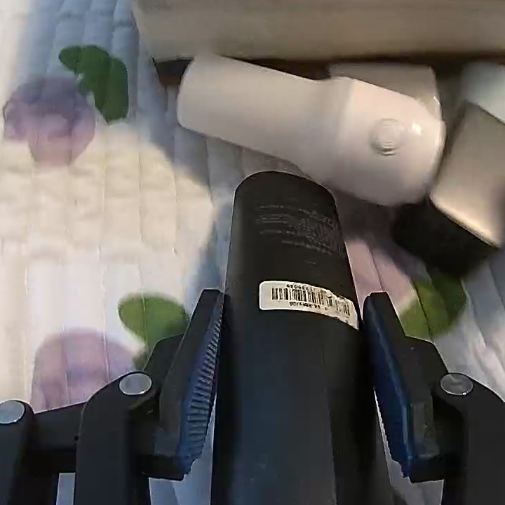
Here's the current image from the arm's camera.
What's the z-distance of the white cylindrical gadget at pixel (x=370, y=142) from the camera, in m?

It's roughly 0.145 m from the lens.

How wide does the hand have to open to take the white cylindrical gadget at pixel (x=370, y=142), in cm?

About 3.3 cm, judging by the image.

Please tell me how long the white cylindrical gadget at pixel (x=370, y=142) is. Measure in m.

That's around 0.098 m.

